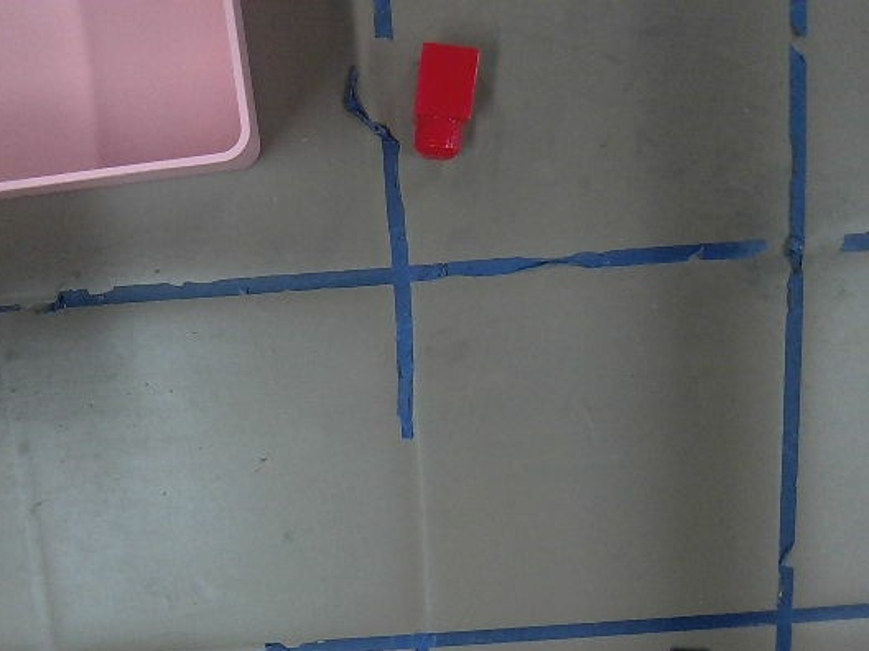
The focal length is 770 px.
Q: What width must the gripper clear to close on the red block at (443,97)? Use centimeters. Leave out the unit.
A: 3.1
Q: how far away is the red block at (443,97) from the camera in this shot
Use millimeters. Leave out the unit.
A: 414
